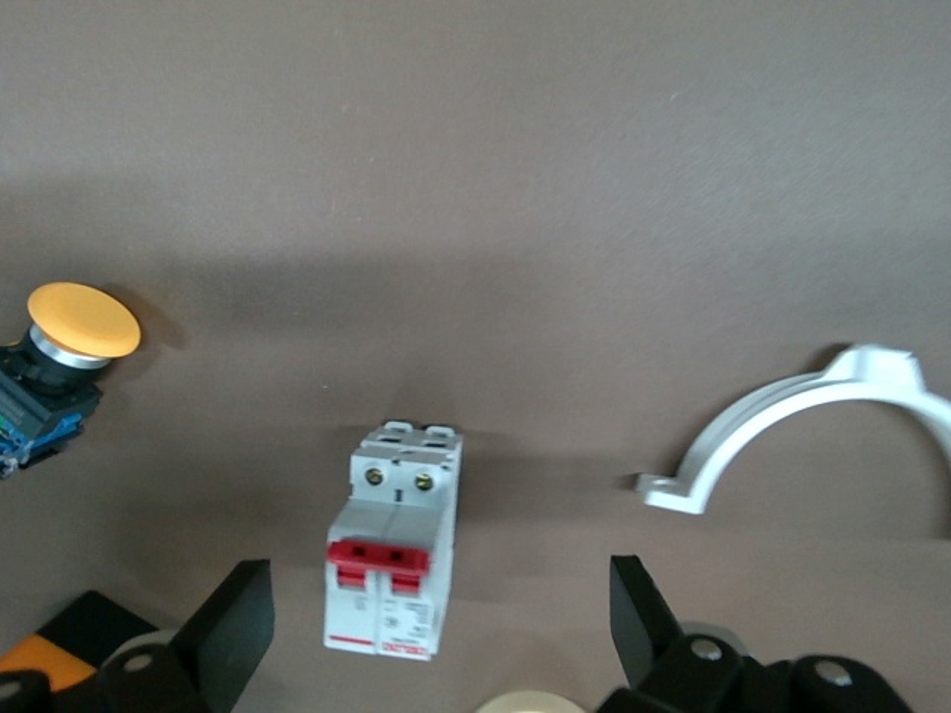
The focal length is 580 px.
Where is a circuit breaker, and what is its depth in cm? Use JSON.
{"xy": [391, 535], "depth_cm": 18.7}
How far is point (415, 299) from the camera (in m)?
0.232
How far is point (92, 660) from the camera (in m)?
0.247
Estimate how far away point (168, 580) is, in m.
0.268
